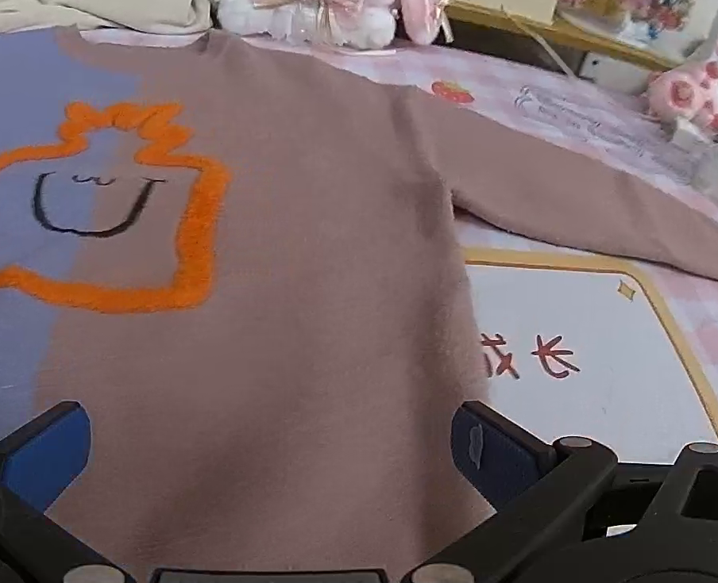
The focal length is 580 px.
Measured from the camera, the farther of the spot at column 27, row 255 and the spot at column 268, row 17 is the spot at column 268, row 17.
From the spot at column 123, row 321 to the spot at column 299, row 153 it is 0.16 meters.
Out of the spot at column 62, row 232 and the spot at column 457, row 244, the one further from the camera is the spot at column 457, row 244.
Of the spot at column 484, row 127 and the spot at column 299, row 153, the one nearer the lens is the spot at column 299, row 153.
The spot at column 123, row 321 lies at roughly 0.23 meters from the camera.
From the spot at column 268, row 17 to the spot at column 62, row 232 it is 0.29 meters.
